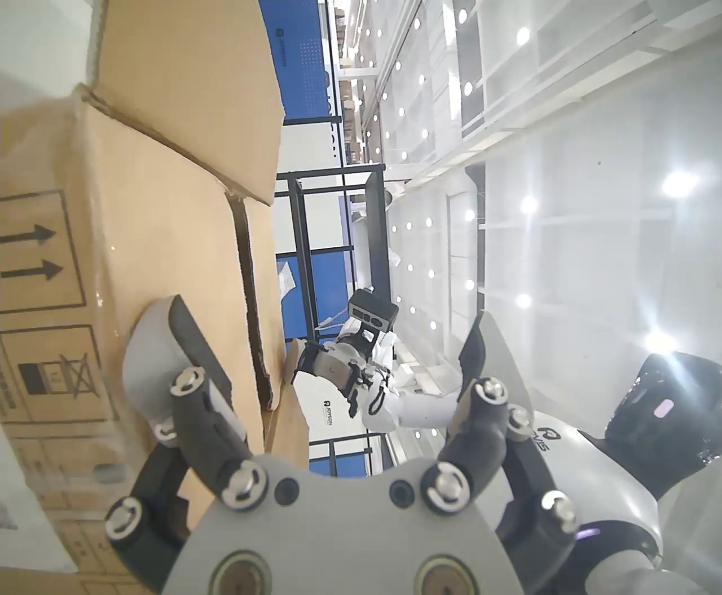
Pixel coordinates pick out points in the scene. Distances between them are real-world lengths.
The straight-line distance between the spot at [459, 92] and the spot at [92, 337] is 570.5 centimeters.
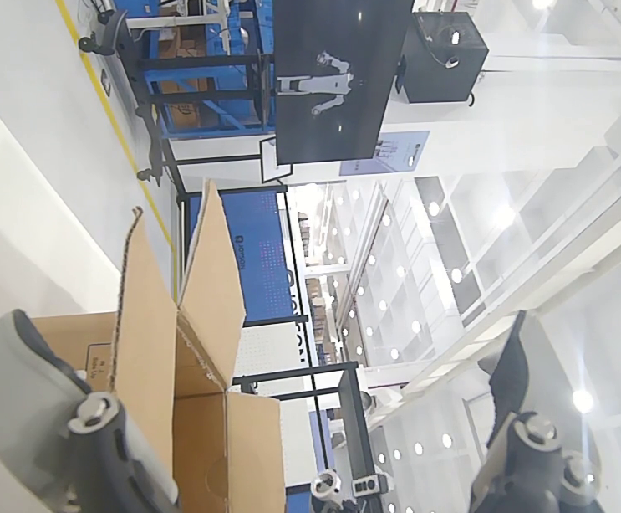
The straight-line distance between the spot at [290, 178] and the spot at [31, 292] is 365.3 centimeters.
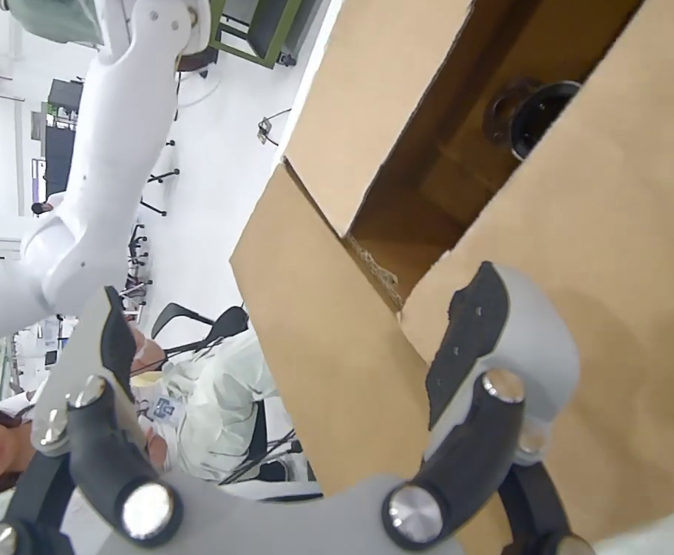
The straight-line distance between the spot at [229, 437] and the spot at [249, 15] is 184.6 centimeters.
